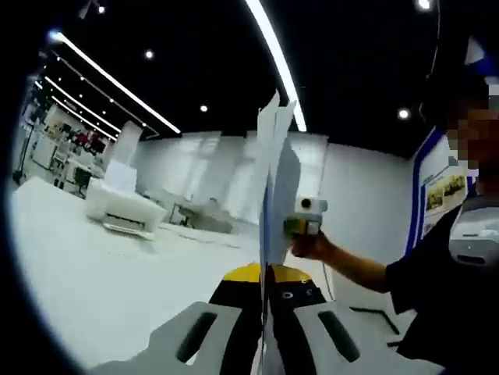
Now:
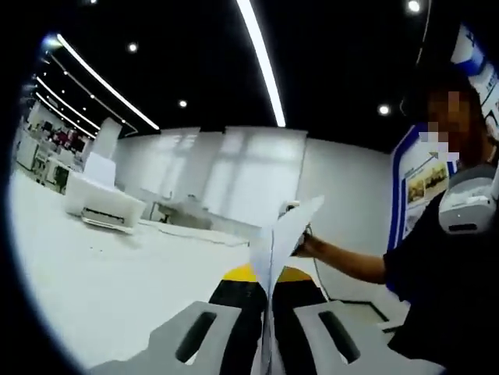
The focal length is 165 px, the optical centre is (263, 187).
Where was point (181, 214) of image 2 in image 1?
[202, 217]
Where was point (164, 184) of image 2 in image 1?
[186, 187]
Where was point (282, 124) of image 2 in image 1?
[303, 129]
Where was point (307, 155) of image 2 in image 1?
[328, 159]
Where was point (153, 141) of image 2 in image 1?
[175, 144]
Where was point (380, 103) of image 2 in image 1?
[399, 107]
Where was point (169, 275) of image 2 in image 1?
[185, 280]
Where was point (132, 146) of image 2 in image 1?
[153, 149]
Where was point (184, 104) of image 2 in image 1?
[205, 108]
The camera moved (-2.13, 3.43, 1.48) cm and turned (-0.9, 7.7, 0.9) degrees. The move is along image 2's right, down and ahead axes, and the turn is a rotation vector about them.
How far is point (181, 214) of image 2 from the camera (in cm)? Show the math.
In image 1: (202, 217)
Lens distortion: too large to triangulate
Depth: about 242.9 cm
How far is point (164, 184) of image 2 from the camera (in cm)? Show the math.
In image 1: (186, 187)
Lens distortion: too large to triangulate
Depth: about 320.6 cm
